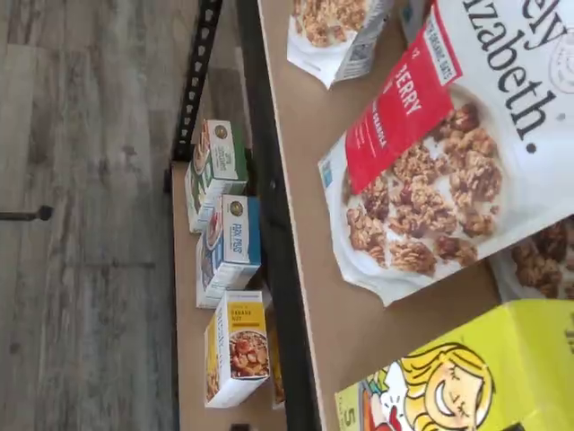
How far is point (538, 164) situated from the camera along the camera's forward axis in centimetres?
24.3

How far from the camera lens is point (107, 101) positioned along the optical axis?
128.7 cm

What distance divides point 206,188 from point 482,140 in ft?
2.381

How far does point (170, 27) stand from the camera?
1.477m

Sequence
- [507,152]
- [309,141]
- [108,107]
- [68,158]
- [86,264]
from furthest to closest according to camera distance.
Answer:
[108,107] → [68,158] → [86,264] → [309,141] → [507,152]

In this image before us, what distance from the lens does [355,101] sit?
0.447 metres

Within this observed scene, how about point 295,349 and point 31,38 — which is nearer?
point 295,349

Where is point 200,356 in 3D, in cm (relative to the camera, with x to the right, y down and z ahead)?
(-16.9, 23.6, 97.4)

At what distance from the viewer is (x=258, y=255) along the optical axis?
86.9cm

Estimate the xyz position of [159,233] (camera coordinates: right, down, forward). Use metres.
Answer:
(-0.289, 0.016, 1.153)

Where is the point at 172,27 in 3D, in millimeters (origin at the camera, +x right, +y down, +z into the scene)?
(-331, -536, 1478)

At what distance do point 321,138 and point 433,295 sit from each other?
144mm

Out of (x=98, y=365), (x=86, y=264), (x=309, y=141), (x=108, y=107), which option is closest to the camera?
(x=309, y=141)

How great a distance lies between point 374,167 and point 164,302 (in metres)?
0.836

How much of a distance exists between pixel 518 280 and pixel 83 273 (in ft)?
2.927

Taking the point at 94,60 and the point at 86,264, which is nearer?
the point at 86,264

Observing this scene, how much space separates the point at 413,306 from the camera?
0.366 meters

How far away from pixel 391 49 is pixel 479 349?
14.11 inches

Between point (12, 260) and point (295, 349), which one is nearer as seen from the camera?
point (295, 349)

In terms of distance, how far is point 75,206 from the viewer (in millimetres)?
1128

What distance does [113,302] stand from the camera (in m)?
1.050

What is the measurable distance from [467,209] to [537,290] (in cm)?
12.5

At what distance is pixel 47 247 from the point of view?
1066 millimetres
